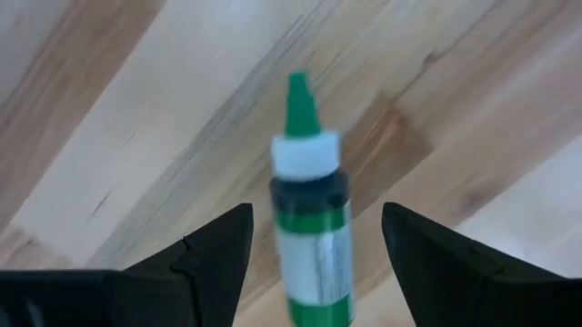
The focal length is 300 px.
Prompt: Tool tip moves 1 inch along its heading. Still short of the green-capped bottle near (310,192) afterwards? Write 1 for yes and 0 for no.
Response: 0

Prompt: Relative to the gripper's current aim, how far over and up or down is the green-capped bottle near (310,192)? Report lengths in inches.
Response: 0.1 inches to the left and 0.2 inches up, roughly.

